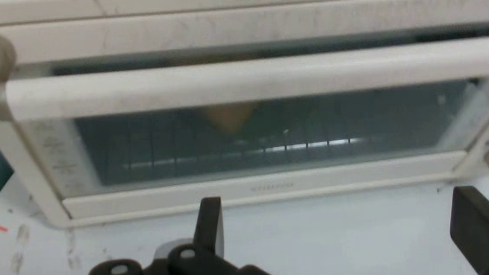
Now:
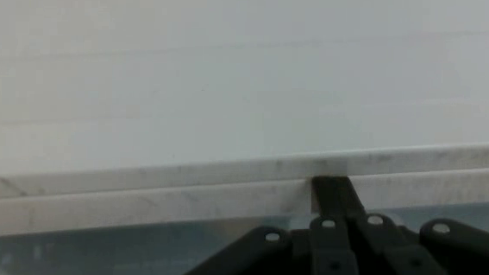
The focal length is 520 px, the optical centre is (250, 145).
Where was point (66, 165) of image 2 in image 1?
out of view
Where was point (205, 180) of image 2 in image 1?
[223, 5]
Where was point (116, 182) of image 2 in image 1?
[166, 6]
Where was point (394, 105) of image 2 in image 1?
out of view
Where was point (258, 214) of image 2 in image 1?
[257, 40]
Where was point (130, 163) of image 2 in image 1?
out of view
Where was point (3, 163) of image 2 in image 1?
out of view
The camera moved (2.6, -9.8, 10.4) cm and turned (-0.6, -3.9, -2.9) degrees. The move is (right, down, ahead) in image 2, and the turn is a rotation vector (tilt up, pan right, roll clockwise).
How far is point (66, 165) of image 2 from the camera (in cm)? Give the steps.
Match in image 1: out of view, so can't triangulate
Estimated depth ≈ 19.0 cm
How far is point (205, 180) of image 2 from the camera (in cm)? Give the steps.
Match in image 1: (223, 5)
Lens distortion: small
Corrected for the turn = (223, 5) rotated by (0.6, 3.9, 2.9) degrees = (266, -1)
Parallax in y = -1 - 180 = -181 px
Pixels from centre = -1 - 145 = -146 px
Depth = (focal length · move down - pixels from centre · move ahead) / parallax = (520 · (-9.8) - (-146) · 10.4) / (-181) = (-5096 - (-1518.4)) / (-181) = -3577.6 / (-181) = 19.8 cm
